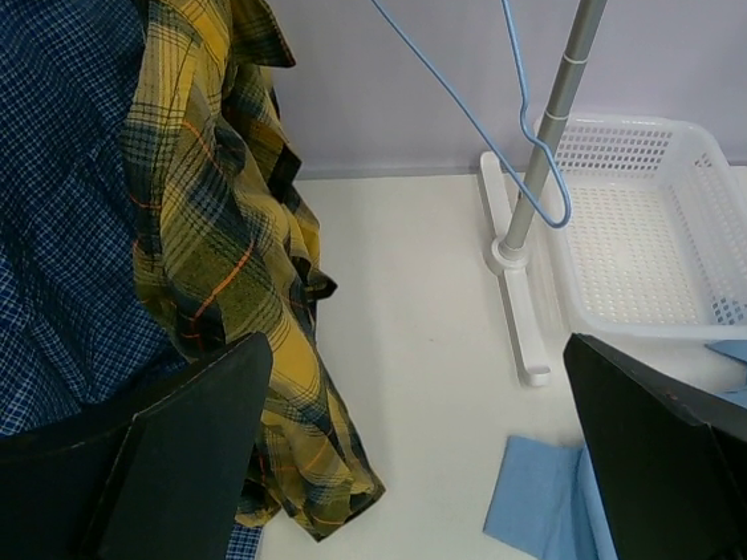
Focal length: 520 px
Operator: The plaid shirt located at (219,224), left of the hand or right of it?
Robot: left
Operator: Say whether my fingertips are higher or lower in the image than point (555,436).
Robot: Higher
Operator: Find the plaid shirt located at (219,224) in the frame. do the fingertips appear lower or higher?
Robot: Lower
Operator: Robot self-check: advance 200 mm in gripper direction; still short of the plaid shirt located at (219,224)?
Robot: Nope
